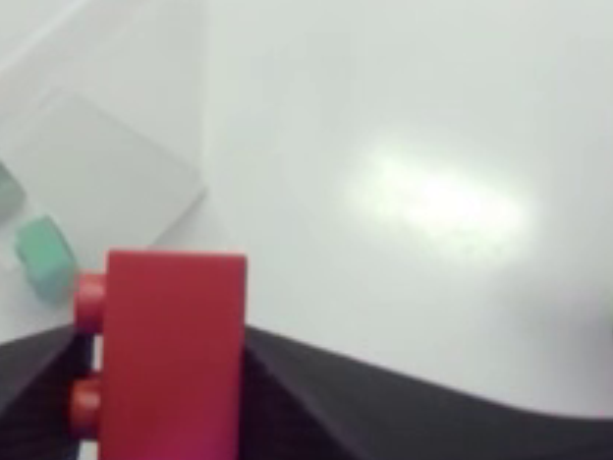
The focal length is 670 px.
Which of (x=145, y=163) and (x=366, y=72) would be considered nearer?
(x=145, y=163)

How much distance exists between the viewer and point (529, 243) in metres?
0.332

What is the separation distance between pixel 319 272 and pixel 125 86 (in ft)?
0.461

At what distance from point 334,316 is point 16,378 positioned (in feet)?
0.827

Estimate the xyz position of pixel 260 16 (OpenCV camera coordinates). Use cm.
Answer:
(-2.7, -13.7, 41.6)

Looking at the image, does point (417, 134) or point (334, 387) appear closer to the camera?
point (334, 387)

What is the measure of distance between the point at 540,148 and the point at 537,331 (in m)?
0.108

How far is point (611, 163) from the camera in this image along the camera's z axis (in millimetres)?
356

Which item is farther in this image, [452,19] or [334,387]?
[452,19]

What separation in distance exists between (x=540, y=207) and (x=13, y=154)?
0.264 metres

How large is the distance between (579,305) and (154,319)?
0.909ft

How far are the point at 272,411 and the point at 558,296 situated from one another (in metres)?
0.275

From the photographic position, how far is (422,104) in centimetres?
37.7

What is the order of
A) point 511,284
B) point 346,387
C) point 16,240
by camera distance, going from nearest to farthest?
1. point 346,387
2. point 16,240
3. point 511,284

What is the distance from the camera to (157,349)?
3.50 inches

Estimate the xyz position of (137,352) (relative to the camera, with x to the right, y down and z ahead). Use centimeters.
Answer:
(-2.3, 1.7, 8.8)

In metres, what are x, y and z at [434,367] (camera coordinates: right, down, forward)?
(0.061, 0.063, 0.302)

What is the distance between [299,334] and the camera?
1.016 feet

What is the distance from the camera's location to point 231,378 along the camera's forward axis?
91mm

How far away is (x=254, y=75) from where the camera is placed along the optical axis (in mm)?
391

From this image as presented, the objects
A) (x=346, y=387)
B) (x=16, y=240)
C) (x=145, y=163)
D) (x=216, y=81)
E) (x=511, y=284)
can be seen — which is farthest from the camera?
(x=216, y=81)

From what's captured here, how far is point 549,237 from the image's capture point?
33.4 centimetres

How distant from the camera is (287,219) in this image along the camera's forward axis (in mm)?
341
